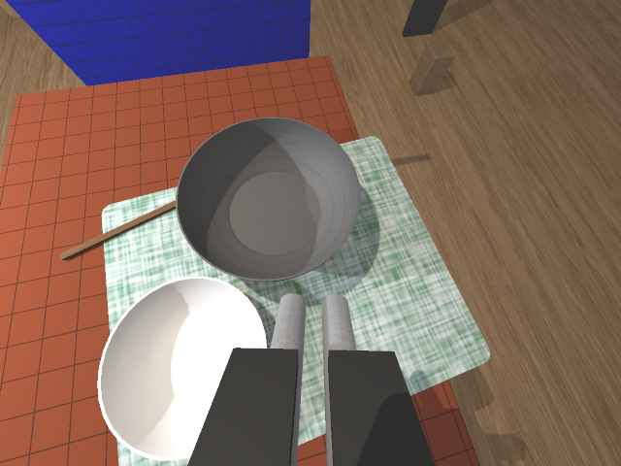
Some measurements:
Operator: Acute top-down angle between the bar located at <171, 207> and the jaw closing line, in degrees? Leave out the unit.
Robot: 32
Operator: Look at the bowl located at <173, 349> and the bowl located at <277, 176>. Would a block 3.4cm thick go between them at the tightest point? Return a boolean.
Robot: False
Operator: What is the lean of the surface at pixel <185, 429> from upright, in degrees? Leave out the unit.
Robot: 50
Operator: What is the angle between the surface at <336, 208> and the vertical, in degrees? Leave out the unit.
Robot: 45
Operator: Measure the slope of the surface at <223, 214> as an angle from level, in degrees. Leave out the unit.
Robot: 36
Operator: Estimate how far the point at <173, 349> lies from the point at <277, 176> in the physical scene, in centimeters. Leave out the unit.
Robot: 26.8
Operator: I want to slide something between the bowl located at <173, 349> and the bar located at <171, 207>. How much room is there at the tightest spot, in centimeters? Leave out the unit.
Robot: 11.2
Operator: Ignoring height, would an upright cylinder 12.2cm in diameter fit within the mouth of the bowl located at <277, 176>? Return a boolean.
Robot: True
